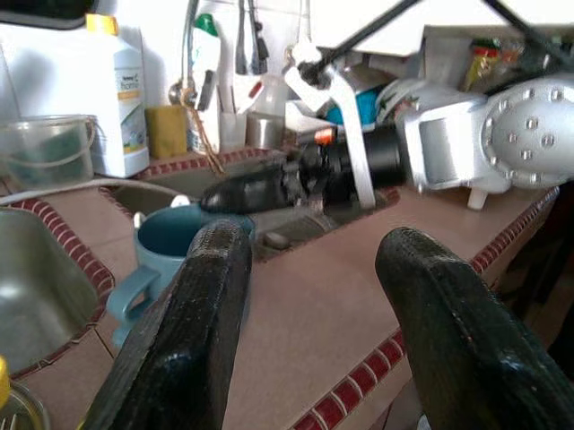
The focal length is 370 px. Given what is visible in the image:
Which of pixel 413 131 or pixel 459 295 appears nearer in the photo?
pixel 459 295

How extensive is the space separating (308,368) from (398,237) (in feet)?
0.665

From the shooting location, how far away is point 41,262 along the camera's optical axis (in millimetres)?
475

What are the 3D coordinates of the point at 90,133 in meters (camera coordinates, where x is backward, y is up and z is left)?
(-0.530, 0.119, 0.295)

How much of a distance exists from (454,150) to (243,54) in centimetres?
41.5

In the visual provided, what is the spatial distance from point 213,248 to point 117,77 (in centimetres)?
52.0

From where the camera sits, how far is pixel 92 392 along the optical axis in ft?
0.773

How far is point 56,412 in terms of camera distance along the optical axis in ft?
0.728

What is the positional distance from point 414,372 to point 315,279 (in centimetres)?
28.9

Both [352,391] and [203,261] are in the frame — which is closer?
[203,261]

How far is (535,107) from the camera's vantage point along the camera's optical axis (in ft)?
0.623

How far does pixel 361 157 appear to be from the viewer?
241 mm

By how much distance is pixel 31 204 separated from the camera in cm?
47.2

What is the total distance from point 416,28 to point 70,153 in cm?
55.4

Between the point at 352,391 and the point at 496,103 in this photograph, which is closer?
the point at 496,103

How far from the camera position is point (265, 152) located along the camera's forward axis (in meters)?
0.790

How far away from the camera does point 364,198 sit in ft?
0.806

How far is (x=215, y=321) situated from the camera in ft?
0.205

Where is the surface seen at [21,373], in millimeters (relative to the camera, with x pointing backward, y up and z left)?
(-248, -111, 186)

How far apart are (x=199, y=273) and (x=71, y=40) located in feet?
2.025

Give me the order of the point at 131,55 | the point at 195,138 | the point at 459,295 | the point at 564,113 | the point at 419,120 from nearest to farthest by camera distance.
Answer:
the point at 459,295
the point at 564,113
the point at 419,120
the point at 131,55
the point at 195,138

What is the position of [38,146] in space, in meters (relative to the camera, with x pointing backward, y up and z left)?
(-0.460, 0.086, 0.323)

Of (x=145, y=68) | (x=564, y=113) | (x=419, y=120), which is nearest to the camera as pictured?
(x=564, y=113)
